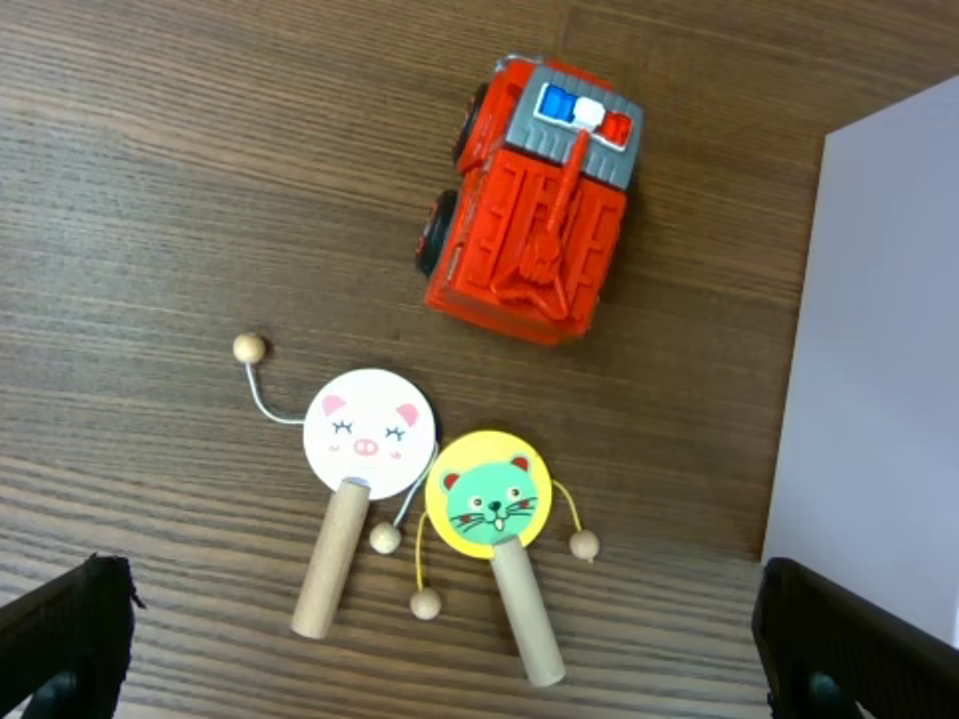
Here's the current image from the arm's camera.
State whether the red toy truck appears left or right of the gripper. Answer: Right, I think.
how far ahead along the gripper direction is the red toy truck Answer: Still 121 millimeters.
State the up/down offset of the red toy truck from the gripper's pointing line in the end effector's frame. Answer: Around 17 millimeters up, I think.
